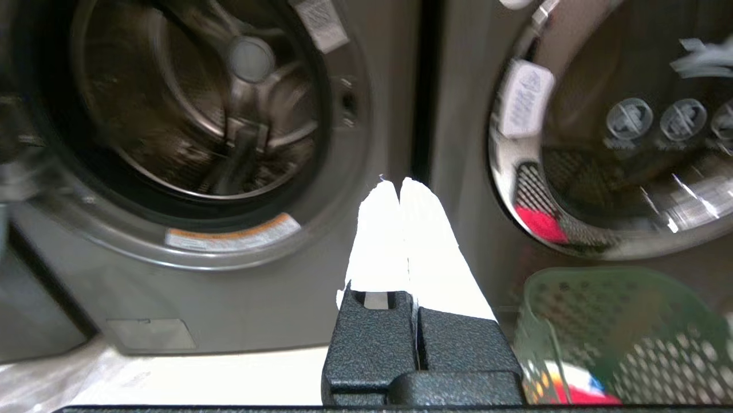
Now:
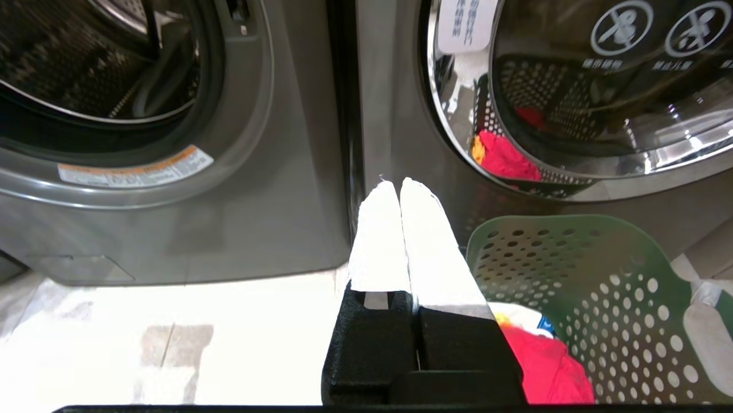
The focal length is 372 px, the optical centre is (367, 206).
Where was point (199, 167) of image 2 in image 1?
[286, 233]
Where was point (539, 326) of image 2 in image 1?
[590, 386]
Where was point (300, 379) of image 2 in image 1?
out of view
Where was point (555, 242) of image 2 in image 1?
[597, 296]
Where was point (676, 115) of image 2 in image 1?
[680, 182]
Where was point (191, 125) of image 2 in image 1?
[290, 196]
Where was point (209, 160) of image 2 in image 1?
[296, 227]
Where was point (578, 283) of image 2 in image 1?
[621, 341]
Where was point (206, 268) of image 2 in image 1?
[267, 335]
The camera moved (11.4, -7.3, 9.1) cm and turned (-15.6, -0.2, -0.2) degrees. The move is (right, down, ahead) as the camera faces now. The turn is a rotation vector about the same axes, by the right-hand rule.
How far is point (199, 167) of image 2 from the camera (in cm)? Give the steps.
In image 1: (286, 233)
Lens distortion: small
Corrected for the turn = (286, 233) rotated by (15.6, 0.2, 0.2) degrees = (286, 130)
Disparity in x = 286 - 199 = 87 px
Pixels from centre = 286 - 367 = -81 px
Depth = (focal length · move right - pixels from centre · move ahead) / disparity = (372 · 11.4 - (-81) · 9.1) / 87 = (4240.8 - (-737.1)) / 87 = 4977.9 / 87 = 57.2 cm
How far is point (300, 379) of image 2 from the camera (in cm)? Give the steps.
In image 1: out of view, so can't triangulate
Depth by eye ≈ 69.1 cm
